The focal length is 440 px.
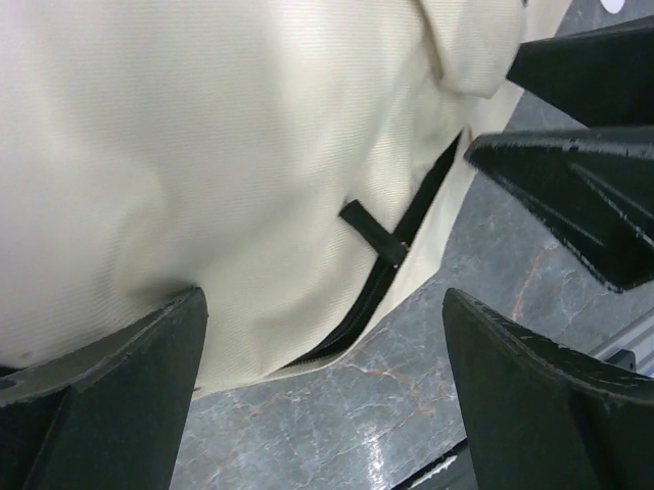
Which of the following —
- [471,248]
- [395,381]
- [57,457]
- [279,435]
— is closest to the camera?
[57,457]

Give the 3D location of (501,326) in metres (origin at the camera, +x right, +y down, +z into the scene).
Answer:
(0.043, 0.020, 0.109)

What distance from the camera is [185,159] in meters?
0.140

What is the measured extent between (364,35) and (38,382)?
14.9cm

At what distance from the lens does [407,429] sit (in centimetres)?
28.4

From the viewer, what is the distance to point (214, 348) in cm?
16.5

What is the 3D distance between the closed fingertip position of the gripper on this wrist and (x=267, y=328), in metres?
0.040

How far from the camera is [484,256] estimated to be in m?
0.314

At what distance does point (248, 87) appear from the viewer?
0.475ft

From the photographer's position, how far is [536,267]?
350mm

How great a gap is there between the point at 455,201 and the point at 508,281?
0.120m

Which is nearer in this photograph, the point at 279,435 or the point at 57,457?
the point at 57,457

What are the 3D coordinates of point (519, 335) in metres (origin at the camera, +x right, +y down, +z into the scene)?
(0.045, 0.021, 0.103)

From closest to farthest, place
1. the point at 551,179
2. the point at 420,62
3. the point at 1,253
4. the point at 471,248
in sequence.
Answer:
the point at 1,253
the point at 551,179
the point at 420,62
the point at 471,248

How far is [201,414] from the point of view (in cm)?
21.1

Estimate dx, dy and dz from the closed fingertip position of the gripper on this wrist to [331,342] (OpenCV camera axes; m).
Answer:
(0.003, 0.026, 0.054)

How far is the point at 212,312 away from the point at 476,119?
0.173 meters

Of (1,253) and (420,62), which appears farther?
(420,62)

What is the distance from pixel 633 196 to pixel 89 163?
176mm

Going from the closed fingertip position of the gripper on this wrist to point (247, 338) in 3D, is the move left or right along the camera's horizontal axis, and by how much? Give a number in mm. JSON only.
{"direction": "left", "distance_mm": 30}

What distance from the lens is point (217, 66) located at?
138mm

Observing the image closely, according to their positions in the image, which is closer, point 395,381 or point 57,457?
point 57,457

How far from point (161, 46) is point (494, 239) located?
0.853ft

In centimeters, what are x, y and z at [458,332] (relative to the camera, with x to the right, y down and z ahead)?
(3.9, 2.6, 13.1)

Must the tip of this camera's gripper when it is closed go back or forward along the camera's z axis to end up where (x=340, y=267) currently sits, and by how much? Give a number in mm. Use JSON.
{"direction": "forward", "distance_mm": 46}

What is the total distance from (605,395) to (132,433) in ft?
0.291

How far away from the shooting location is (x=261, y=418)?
22.8 cm
